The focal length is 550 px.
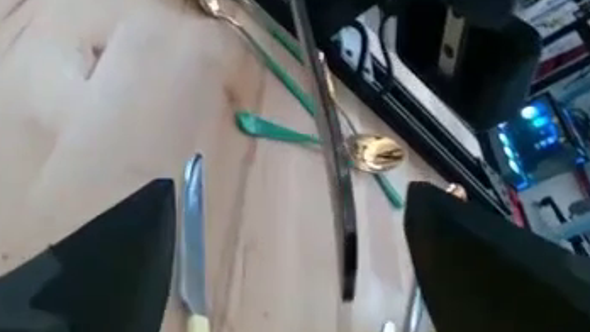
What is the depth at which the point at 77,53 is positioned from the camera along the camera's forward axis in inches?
12.10

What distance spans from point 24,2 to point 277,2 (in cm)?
27.4

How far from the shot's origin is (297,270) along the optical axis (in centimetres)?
37.6

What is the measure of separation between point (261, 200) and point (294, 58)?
0.192 meters

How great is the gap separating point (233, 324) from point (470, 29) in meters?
0.198

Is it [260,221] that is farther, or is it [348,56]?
[348,56]

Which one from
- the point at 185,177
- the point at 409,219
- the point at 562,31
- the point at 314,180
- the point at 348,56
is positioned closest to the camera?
the point at 409,219

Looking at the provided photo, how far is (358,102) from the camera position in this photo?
0.590 metres

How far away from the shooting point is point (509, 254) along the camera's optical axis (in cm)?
7.9

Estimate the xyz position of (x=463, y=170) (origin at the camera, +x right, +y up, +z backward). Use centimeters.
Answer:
(20.3, -0.3, -69.3)

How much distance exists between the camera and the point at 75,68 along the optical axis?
0.987ft

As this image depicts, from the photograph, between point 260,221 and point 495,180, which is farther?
point 495,180

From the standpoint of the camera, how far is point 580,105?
12.221ft

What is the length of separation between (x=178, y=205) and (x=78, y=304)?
10.26 inches

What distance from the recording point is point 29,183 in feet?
0.812

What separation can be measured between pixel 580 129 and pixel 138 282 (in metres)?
3.978

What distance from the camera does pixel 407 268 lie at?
19.70 inches

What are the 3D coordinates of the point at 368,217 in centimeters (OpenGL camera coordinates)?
(6.2, -4.3, -48.9)

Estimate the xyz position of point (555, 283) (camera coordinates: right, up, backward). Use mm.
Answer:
(31, -14, -71)

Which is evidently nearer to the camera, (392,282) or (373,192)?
(392,282)

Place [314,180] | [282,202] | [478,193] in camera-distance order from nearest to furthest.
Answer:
[282,202]
[314,180]
[478,193]

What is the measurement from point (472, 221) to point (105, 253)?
55 mm

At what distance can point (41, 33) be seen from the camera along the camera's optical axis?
0.960 feet
